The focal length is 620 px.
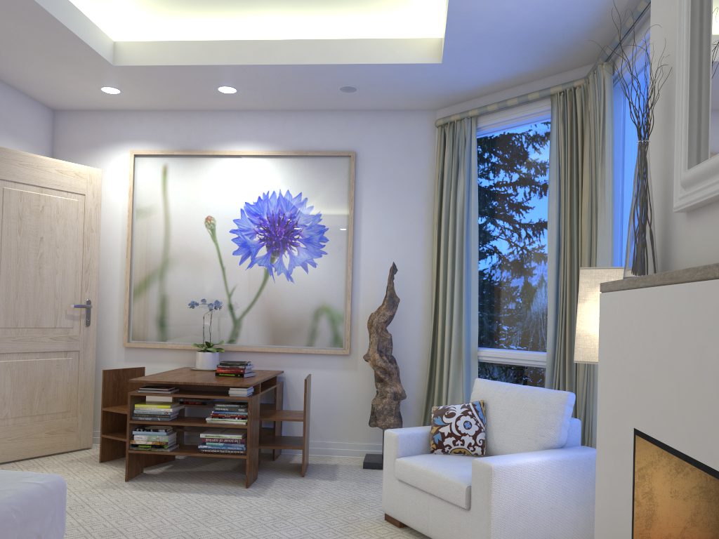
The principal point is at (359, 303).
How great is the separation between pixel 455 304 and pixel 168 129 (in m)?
2.48

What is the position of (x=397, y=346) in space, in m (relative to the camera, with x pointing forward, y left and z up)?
(4.44, -0.27, -0.31)

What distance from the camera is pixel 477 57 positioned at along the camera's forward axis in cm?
352

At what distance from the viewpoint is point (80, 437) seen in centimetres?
440

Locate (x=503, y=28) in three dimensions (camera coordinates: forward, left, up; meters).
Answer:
(3.16, -0.73, 1.40)

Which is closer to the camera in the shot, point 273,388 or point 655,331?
point 655,331

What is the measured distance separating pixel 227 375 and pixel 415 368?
4.32 feet

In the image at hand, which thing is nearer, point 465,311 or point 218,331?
point 465,311

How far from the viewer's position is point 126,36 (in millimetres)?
3907

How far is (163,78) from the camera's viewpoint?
3993 mm

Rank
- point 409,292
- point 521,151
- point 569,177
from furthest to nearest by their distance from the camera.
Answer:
point 409,292, point 521,151, point 569,177

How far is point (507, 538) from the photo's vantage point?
8.09 feet

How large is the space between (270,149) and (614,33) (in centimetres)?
240

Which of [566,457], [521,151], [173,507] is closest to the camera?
[566,457]

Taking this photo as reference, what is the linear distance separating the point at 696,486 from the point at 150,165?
4206 millimetres

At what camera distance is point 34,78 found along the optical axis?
13.3 feet

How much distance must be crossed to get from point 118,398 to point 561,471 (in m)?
2.93

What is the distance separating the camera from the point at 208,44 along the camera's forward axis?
12.3 feet

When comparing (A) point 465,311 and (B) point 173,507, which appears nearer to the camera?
(B) point 173,507

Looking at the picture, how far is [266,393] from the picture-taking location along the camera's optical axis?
452 centimetres

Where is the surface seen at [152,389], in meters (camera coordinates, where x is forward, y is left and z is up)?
(3.70, 1.24, -0.52)

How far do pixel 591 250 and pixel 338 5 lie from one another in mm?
2022

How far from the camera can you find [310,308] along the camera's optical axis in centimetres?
449
